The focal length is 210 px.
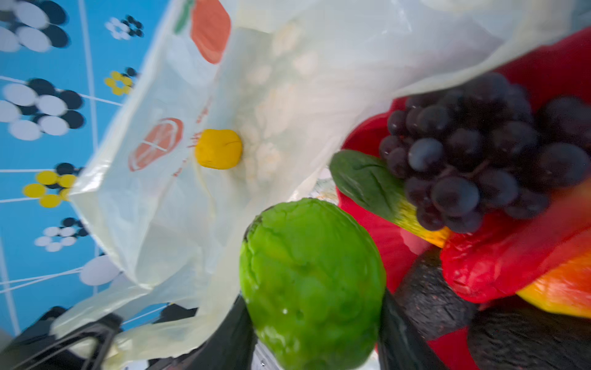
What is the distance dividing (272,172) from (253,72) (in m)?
0.163

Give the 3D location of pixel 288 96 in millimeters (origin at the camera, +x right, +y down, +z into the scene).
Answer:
(-35, -114, 303)

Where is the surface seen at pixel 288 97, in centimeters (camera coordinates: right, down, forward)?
(-3.5, -11.3, 30.4)

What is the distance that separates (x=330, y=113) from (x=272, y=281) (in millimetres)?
219

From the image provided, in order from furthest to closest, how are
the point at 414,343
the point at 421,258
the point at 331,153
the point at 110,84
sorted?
the point at 110,84 > the point at 331,153 > the point at 421,258 > the point at 414,343

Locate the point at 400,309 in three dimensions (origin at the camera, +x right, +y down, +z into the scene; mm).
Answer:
(33, 46, 78)

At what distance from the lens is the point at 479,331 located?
14.0 cm

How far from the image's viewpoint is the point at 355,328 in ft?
0.242

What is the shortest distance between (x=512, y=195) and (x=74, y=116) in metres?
0.686

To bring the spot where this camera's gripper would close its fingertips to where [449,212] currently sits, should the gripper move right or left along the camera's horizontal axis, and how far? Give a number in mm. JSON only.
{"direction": "right", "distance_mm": 68}

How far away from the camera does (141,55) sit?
48.2 centimetres

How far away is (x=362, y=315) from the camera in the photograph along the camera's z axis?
0.247 ft

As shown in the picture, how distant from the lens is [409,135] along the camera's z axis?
138 millimetres

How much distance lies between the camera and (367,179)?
15.6 centimetres

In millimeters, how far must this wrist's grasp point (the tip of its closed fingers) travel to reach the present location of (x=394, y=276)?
153

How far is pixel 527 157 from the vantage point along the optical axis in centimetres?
9.4

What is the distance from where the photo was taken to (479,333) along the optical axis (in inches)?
5.50

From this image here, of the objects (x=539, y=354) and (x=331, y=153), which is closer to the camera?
(x=539, y=354)

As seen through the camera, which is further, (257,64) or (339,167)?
(257,64)

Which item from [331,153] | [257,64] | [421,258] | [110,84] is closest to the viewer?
[421,258]

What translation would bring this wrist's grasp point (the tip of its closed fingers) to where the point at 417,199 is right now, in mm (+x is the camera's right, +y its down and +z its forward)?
(60, -40, 22)

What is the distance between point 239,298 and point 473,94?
0.143 m

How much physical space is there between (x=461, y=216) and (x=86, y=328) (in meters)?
0.264

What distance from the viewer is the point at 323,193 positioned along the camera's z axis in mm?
275

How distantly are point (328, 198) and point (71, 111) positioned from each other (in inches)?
22.05

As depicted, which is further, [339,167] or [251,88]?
[251,88]

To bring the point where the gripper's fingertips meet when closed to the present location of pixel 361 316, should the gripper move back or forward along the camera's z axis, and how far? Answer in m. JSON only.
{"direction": "back", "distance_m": 0.019}
